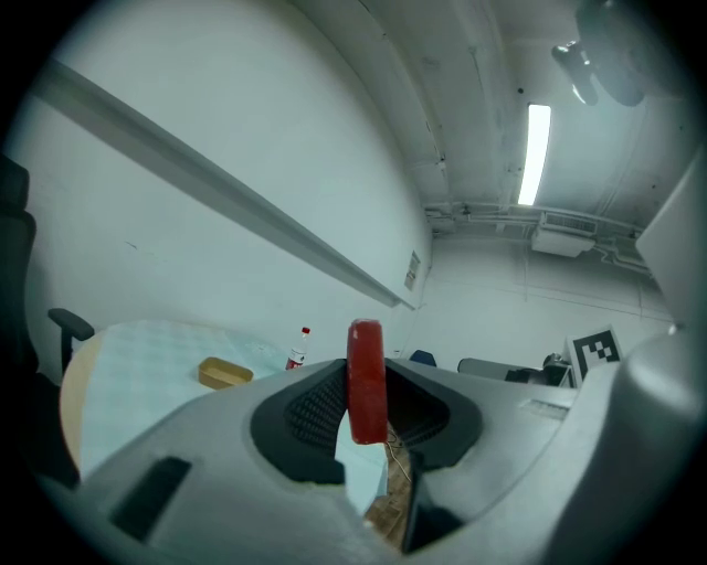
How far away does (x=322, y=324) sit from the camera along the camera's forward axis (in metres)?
1.435

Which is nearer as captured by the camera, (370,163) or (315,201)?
(315,201)

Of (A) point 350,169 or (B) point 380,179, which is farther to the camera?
(B) point 380,179

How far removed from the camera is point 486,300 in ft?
7.578

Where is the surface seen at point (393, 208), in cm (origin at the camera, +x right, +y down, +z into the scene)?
(42.3, -82.8, 178.1)

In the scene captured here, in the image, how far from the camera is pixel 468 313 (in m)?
2.400

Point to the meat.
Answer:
[367,380]

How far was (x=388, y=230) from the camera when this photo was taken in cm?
176.0

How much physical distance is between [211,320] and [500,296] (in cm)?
346.9

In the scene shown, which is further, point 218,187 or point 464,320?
point 464,320

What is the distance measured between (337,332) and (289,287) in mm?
725

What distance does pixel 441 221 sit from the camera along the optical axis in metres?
2.681

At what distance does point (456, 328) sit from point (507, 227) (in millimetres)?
2118

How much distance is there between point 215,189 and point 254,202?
0.762 ft

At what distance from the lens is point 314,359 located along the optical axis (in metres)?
1.416

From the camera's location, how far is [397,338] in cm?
261.9

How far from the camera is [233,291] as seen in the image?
844 millimetres

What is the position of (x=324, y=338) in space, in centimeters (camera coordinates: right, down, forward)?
(-29.9, 53.4, 148.0)
